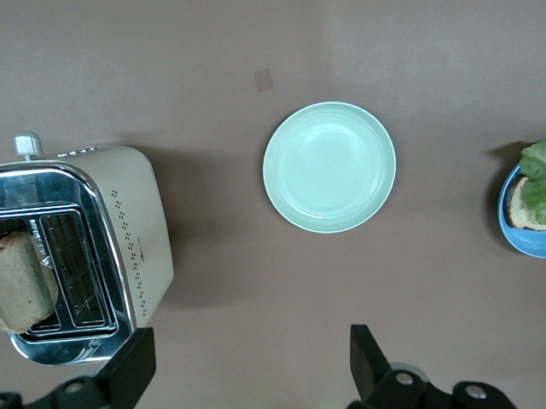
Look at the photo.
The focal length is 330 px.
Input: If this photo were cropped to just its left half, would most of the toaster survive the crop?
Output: Yes
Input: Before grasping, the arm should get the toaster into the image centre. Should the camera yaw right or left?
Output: Left
